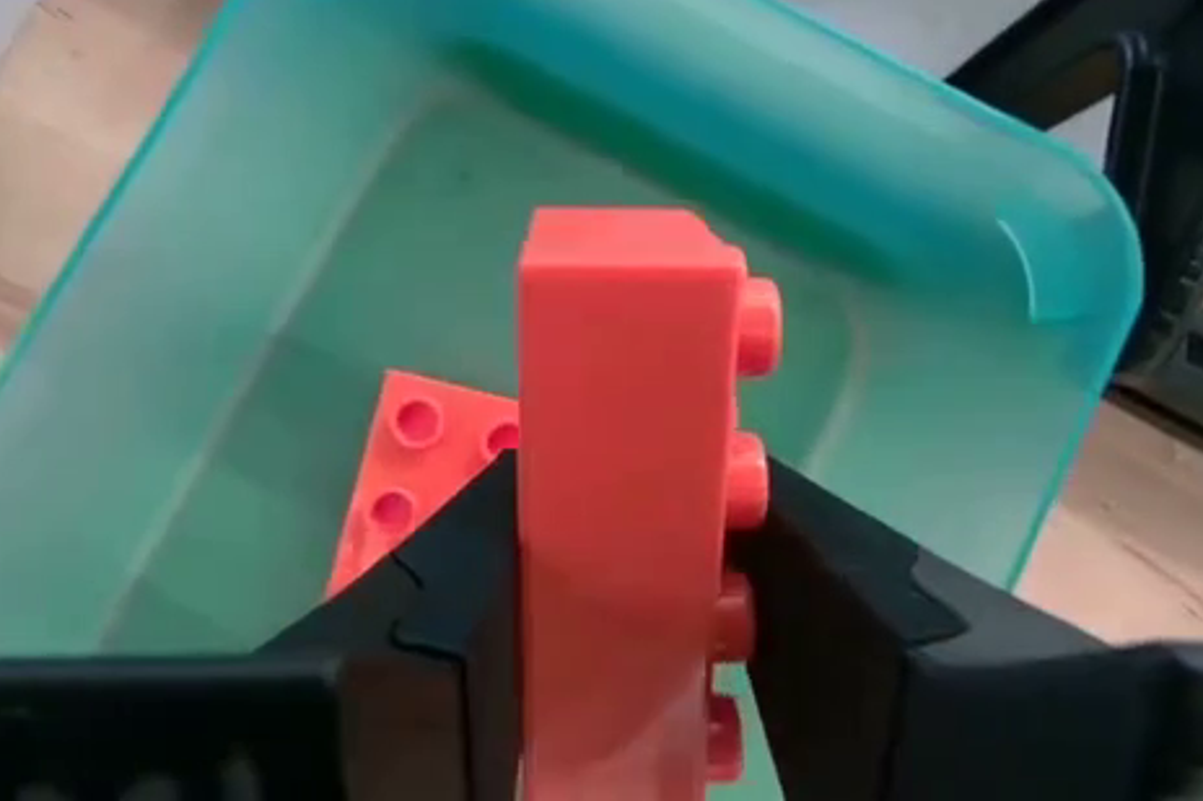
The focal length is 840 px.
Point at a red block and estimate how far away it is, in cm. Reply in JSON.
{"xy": [646, 312], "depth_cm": 7.3}
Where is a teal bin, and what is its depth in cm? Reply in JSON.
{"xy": [478, 60], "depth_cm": 17.0}
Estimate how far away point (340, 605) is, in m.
0.066
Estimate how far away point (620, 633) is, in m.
0.083
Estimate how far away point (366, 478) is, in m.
0.144
